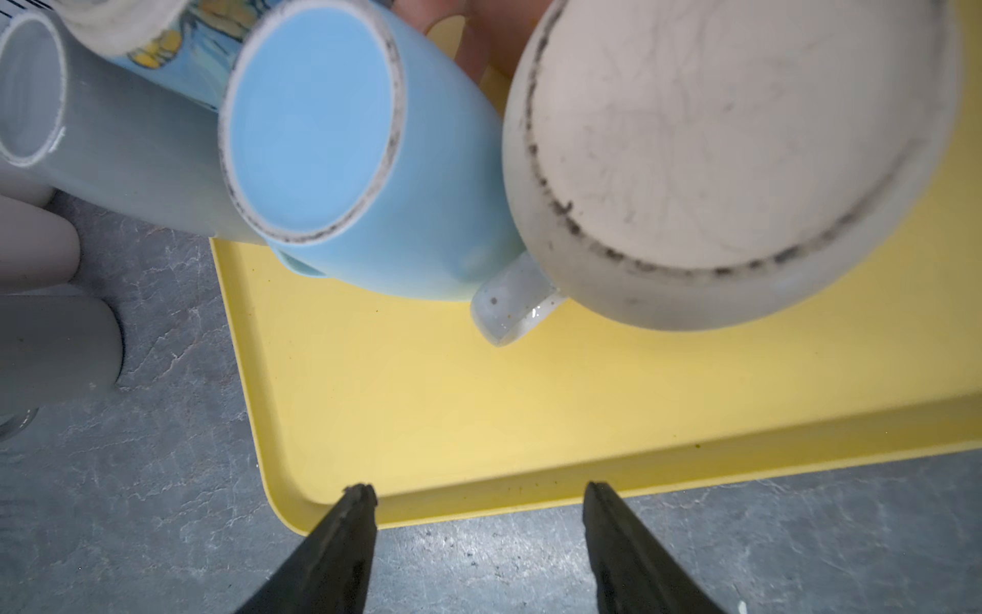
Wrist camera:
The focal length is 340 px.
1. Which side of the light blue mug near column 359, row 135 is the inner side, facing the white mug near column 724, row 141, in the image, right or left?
right
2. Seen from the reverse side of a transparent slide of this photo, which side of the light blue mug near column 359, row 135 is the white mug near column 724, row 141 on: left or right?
left
